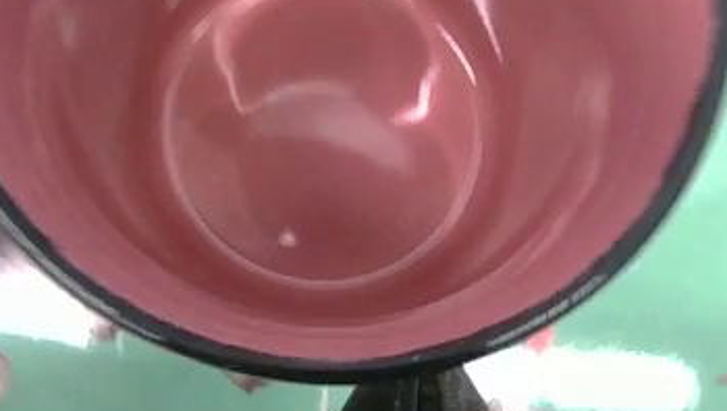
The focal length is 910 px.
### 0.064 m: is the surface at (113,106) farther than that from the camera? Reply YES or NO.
YES

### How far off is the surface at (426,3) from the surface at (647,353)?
0.125 m

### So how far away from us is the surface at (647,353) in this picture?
0.214 m

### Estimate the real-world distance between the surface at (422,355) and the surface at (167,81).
0.063 m

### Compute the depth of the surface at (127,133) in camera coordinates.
0.117 m

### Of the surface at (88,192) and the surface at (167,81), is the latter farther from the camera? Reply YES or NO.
YES

